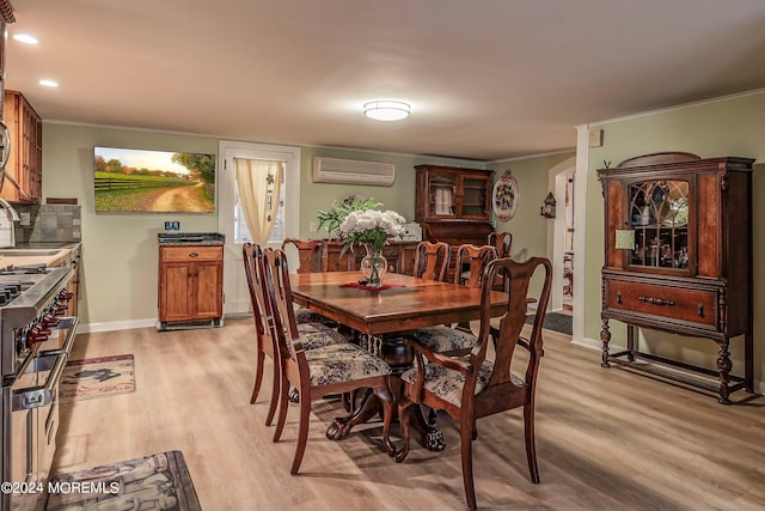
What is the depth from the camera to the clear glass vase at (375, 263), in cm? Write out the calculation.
Edges: (376, 247), (370, 287)
Real size across the view ≈ 25.8 cm
Apparent size = √((376 - 370)² + (287 - 247)²) = 40 px
Focal length ≈ 490 px
Distance from the camera = focal length × real size / apparent size = 490 × 25.8 / 40 = 316.1 cm
